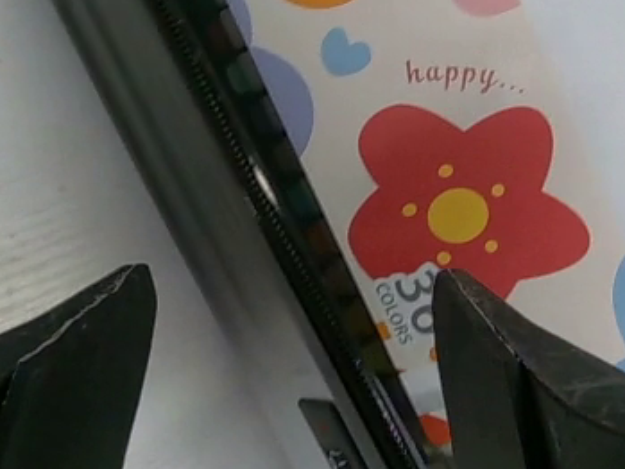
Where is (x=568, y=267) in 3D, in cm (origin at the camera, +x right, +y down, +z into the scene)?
(7.3, 0.9, 20.0)

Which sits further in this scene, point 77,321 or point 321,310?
point 321,310

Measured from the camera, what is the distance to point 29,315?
0.252 meters

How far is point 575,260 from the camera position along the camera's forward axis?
7.83 inches

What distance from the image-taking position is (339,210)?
213mm

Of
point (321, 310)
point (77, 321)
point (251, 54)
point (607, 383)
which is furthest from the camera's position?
point (251, 54)

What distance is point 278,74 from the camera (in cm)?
20.7

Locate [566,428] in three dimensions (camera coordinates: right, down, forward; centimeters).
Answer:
(2.5, 1.9, 7.1)

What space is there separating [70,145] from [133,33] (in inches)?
3.57

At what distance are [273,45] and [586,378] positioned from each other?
0.147 meters

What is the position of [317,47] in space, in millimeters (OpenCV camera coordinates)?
(2, -55, 203)

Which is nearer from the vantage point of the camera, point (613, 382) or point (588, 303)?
point (613, 382)

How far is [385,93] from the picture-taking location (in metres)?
0.201

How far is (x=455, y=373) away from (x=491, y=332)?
0.078 ft

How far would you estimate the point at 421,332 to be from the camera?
0.708ft

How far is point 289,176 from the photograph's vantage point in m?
0.215

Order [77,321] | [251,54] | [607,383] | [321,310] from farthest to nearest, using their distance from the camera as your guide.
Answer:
[251,54] → [321,310] → [77,321] → [607,383]

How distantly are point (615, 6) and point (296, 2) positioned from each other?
8.7cm

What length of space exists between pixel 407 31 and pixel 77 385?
13.5 centimetres

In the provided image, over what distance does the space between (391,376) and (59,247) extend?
0.131 meters

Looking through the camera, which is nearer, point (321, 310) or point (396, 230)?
point (321, 310)

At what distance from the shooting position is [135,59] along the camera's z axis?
204mm

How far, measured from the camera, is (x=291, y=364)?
0.205 metres
